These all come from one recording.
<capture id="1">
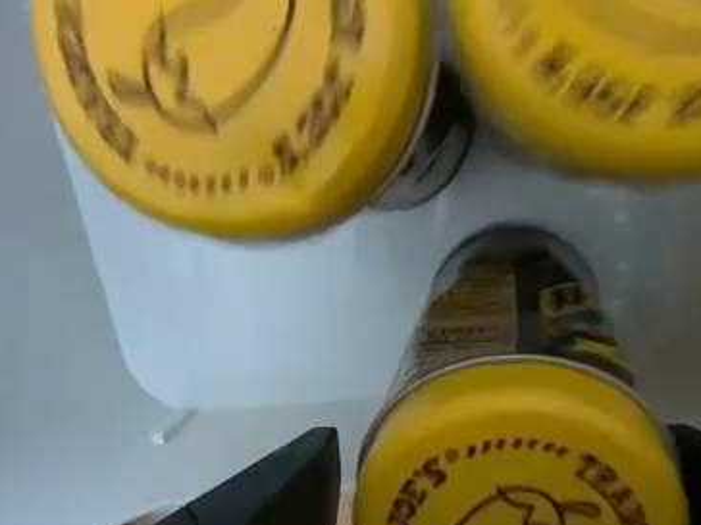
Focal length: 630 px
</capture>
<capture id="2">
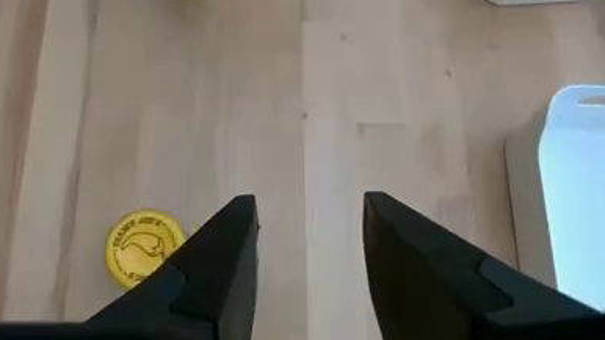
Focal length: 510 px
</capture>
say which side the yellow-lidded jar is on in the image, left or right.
left

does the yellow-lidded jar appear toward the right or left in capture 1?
right

